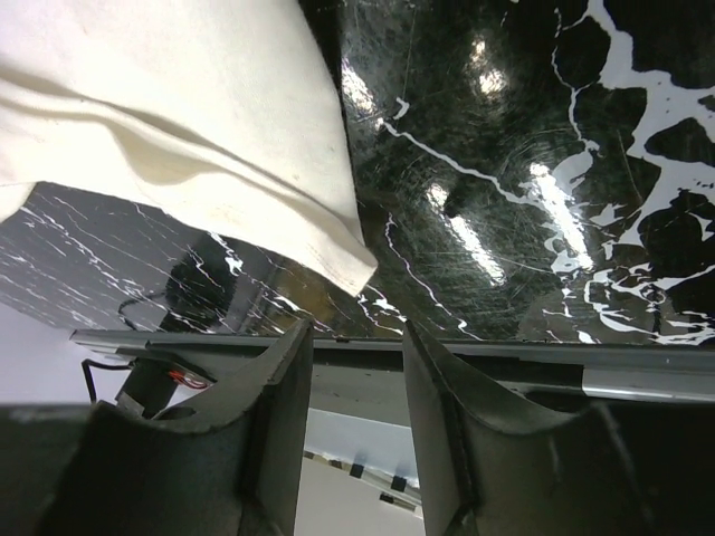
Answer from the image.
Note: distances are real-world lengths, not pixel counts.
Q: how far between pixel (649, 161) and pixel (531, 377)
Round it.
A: Roughly 6 inches.
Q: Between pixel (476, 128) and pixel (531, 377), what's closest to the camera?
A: Pixel (476, 128).
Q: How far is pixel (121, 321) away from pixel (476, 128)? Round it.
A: Roughly 18 inches.
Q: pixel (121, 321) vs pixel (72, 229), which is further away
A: Pixel (121, 321).
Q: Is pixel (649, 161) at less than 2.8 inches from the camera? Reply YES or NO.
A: NO.
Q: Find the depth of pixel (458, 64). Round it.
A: Roughly 4 inches.
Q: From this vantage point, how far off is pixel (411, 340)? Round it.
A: Roughly 5 inches.
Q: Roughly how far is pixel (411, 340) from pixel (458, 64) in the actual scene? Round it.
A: Roughly 3 inches.
